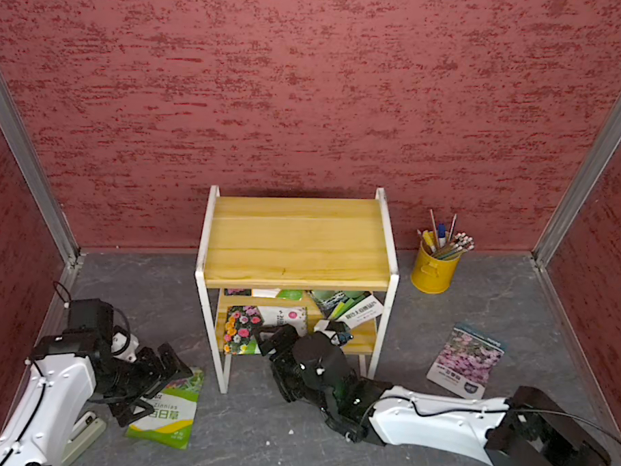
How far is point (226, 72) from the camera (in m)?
0.91
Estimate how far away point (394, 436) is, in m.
0.64
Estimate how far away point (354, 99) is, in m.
0.95
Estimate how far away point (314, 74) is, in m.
0.92
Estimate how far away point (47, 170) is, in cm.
108.8
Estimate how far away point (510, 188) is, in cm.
112.9
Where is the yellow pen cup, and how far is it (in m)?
(435, 268), 1.088 m
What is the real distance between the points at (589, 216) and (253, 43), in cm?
81.1
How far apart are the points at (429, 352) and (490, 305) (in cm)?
21.1
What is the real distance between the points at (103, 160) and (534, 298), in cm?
102.4
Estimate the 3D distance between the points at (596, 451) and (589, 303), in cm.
71.4
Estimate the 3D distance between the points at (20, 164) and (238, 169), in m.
0.46
